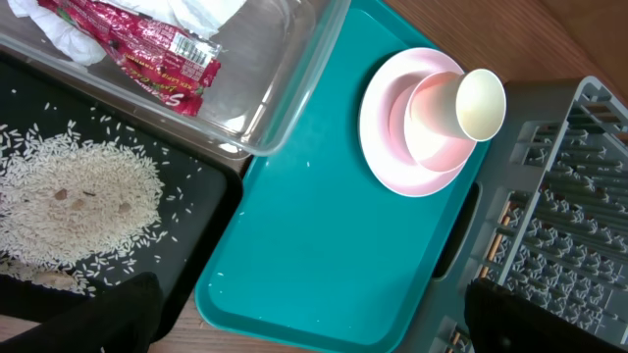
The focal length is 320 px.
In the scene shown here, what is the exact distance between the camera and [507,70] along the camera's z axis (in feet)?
1.584

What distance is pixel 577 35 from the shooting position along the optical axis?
523 millimetres

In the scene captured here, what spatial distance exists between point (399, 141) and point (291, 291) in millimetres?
226

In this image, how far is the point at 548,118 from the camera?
16.30 inches

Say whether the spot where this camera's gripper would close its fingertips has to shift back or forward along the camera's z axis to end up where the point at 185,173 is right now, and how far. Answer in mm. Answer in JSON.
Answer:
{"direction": "forward", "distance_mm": 230}

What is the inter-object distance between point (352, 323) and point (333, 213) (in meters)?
0.161

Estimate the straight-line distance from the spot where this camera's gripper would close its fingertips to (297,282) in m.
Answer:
0.312

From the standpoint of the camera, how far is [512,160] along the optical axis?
17.05 inches

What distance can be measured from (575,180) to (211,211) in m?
0.548

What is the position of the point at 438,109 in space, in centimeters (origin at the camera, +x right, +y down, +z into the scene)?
(13.4, -7.5, 34.8)

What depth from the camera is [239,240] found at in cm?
35.7

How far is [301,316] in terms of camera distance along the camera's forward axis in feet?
1.315

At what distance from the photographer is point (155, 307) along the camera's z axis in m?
0.092

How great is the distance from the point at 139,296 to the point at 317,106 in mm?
311

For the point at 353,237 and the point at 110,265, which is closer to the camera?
the point at 110,265

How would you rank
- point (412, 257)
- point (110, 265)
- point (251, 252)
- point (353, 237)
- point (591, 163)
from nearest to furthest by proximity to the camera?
point (110, 265) < point (251, 252) < point (353, 237) < point (412, 257) < point (591, 163)

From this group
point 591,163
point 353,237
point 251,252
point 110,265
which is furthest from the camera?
point 591,163

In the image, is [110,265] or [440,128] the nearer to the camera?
[110,265]

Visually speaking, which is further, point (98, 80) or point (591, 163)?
point (591, 163)

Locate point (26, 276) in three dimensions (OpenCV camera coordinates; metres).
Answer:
(-0.261, 0.089, 0.285)

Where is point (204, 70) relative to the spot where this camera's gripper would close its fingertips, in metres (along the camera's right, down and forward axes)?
(-0.097, -0.128, 0.185)

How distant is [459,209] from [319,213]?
8.47 inches

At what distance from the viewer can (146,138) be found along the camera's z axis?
0.307 metres

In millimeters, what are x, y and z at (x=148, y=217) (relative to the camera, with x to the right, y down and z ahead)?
(-167, 40, 317)

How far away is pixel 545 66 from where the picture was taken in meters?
0.513

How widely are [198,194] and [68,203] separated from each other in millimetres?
113

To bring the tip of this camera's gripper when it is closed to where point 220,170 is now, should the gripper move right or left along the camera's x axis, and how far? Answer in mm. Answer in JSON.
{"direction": "left", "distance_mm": 100}
